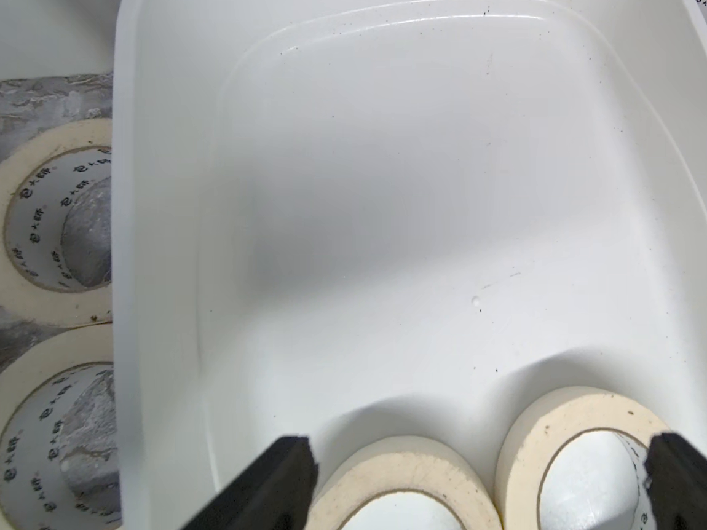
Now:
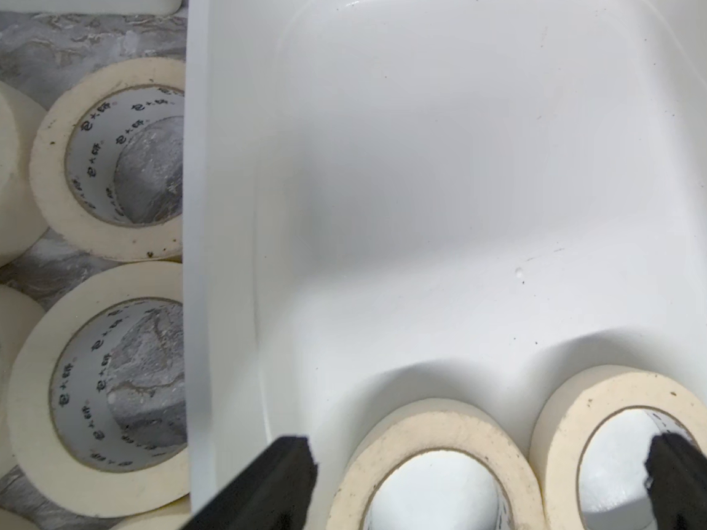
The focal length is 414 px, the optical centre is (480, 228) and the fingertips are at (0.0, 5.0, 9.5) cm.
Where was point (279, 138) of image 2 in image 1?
[220, 178]
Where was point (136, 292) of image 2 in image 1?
[81, 359]
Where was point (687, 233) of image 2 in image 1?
[640, 245]
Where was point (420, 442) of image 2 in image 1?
[376, 486]
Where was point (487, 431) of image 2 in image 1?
[444, 468]
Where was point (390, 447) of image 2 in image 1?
[345, 494]
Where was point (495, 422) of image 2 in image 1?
[457, 456]
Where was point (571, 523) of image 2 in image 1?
out of view
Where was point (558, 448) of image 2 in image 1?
[517, 479]
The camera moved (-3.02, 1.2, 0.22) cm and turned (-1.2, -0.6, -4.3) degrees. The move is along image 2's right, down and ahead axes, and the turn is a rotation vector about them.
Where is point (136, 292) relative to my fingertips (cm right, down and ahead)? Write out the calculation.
In image 1: (81, 359)
Lens distortion: small
Corrected for the turn = (81, 359) rotated by (1.2, 0.6, 4.3) degrees = (83, 319)
Parallax in x = 83 - 136 = -53 px
Pixels from centre = 83 - 480 = -397 px
Depth = (focal length × move right - pixels from centre × move ahead) / parallax = (414 × (-3.02) - (-397) × 0.22) / (-53) = (-1250.28 - (-87.34)) / (-53) = -1162.94 / (-53) = 21.9 cm
Right of the camera = (x - centre x) × depth / focal length = (136 - 480) × 21.9 / 414 = -18.2 cm
Down from the camera = (y - centre y) × depth / focal length = (292 - 228) × 21.9 / 414 = 3.4 cm
From the fingertips = (right, down, depth) - fingertips = (-18.2, 3.4, 21.9) - (0.0, 5.0, 9.5) = (-18.2, -1.6, 12.4) cm
Between the fingers? no
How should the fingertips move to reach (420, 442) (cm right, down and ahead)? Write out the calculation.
In image 1: (376, 486)
Lens distortion: small
Corrected for the turn = (376, 486) rotated by (1.2, 0.6, 4.3) degrees = (363, 465)
Parallax in x = 363 - 420 = -57 px
Pixels from centre = 363 - 480 = -117 px
Depth = (focal length × move right - pixels from centre × move ahead) / parallax = (414 × (-3.02) - (-117) × 0.22) / (-57) = (-1250.28 - (-25.74)) / (-57) = -1224.54 / (-57) = 21.5 cm
Right of the camera ≈ -3.1 cm
Down from the camera ≈ 10.4 cm
From the fingertips = (right, down, depth) - fingertips = (-3.1, 10.4, 21.5) - (0.0, 5.0, 9.5) = (-3.1, 5.4, 12.0) cm
Between the fingers? no
